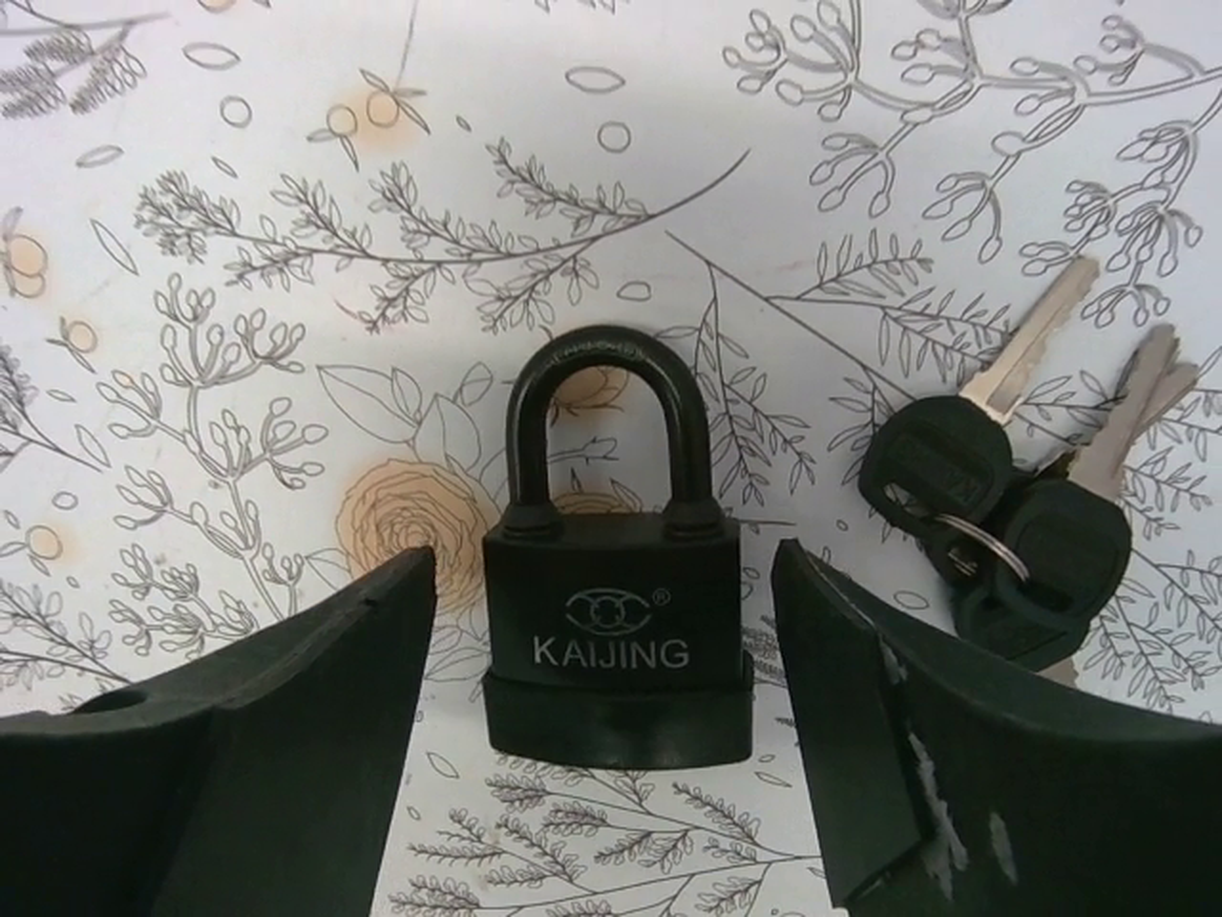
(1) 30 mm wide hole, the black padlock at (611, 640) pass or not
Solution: no
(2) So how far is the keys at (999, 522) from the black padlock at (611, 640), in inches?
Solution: 3.2 in
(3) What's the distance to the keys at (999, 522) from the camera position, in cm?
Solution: 14.9 cm
